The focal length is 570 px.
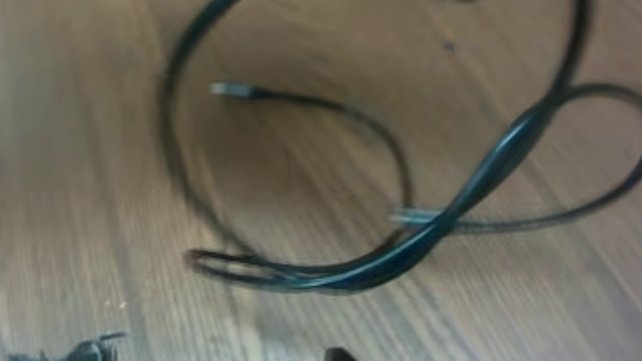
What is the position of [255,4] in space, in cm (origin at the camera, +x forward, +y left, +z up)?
(48.5, 5.7, 15.2)

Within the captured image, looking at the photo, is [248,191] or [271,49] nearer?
[248,191]

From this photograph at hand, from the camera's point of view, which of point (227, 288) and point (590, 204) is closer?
point (227, 288)

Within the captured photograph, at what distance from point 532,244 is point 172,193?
0.798 ft

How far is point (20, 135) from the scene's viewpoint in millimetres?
428

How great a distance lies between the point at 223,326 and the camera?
36.5 cm

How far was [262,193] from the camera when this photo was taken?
0.41m

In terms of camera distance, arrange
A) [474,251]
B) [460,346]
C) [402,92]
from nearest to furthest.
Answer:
1. [460,346]
2. [474,251]
3. [402,92]

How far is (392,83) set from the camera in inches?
17.65

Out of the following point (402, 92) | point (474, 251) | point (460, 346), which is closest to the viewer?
point (460, 346)

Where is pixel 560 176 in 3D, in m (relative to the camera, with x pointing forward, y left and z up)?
(0.414, -0.158, 0.003)

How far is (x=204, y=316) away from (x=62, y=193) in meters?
0.15

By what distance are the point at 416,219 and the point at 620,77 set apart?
0.619 ft

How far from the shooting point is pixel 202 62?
45.8 cm

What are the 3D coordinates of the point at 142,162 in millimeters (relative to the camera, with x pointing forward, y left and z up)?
(418, 135, 14)

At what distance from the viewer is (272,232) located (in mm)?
394

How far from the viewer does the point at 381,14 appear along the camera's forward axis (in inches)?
18.82

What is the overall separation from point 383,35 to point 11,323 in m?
0.35

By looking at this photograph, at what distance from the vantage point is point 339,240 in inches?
15.40

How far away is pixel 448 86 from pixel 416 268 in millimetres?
146

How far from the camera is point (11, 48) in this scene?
1.537 feet

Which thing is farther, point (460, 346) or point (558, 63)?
point (558, 63)

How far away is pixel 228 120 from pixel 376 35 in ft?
0.45
